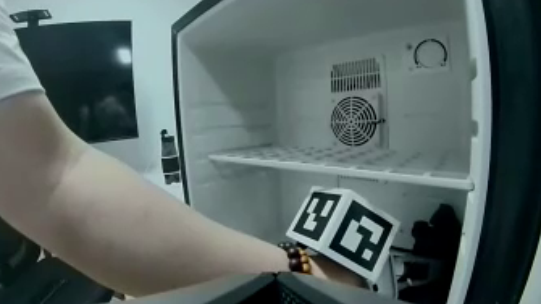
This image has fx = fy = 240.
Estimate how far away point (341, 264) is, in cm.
20.3
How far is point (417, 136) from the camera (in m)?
0.323
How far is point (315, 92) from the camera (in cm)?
43.6
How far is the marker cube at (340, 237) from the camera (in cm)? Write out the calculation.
Physical span ≈ 6.2 cm
Edge pixels: (330, 259), (361, 199)
Span in pixels = sqrt((361 - 330)^2 + (259 - 199)^2) = 68 px
Depth = focal length * physical span / span in pixels = 240 * 6.2 / 68 = 21.9 cm
